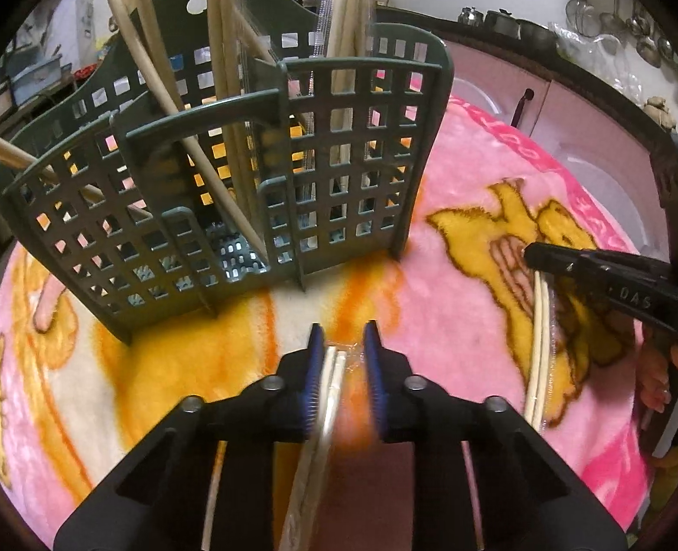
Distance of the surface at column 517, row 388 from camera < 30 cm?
Yes.

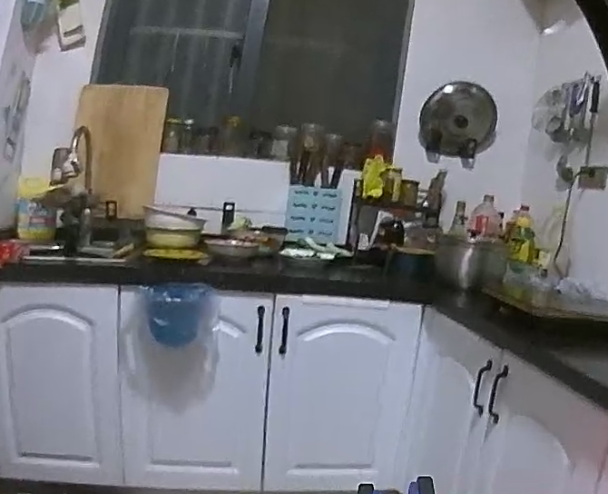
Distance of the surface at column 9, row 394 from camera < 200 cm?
Yes.

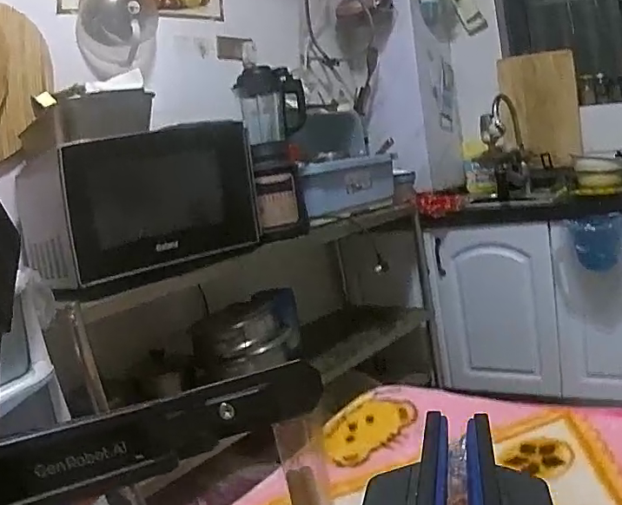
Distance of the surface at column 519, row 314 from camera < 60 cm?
No.

